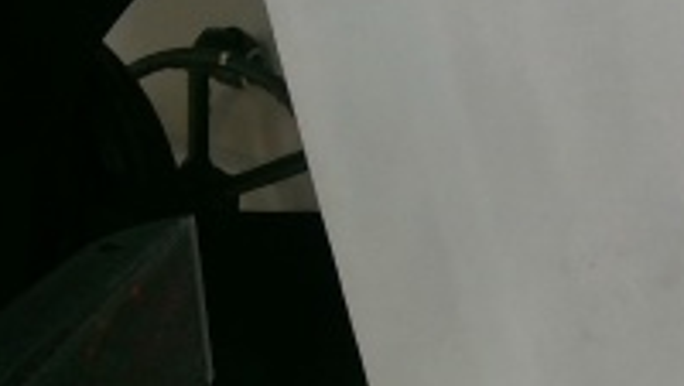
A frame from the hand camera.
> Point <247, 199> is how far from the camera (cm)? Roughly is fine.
About 87cm from the camera.
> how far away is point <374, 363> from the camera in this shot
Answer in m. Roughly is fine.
The camera is 0.20m from point <374, 363>.
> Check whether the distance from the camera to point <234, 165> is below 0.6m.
Nope.
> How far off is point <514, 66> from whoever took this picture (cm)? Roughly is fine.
It's roughly 19cm from the lens.
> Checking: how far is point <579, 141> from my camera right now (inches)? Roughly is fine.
7in, roughly.
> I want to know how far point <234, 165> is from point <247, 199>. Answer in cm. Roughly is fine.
Around 5cm.
